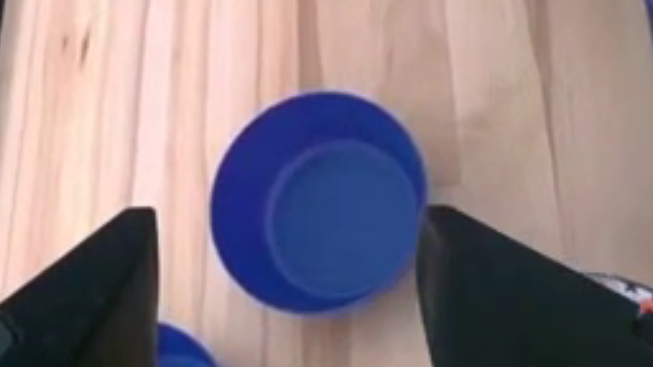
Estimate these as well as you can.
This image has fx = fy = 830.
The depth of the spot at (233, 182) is 46.4 cm.
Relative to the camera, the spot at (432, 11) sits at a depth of 49.3 cm.
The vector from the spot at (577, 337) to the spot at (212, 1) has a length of 50.5 cm.
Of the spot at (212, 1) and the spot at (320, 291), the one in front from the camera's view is the spot at (320, 291).
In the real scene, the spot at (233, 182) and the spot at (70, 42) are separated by 20.8 cm, point to point.
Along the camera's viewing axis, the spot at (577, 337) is 7.4 cm out.
